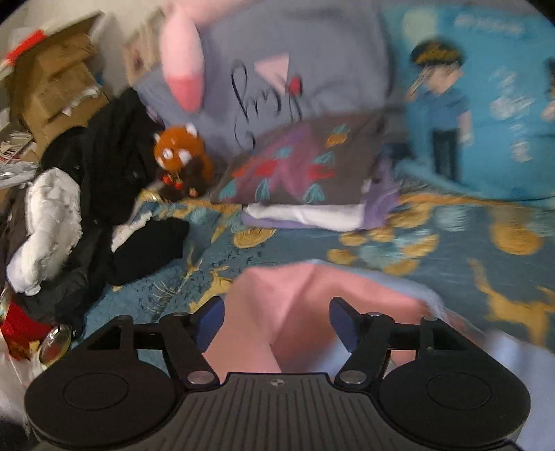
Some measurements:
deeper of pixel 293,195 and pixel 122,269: Pixel 122,269.
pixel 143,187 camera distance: 782 mm.
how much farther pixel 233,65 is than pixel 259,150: 144 mm.
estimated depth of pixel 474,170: 296 mm.
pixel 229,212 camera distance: 575 mm.
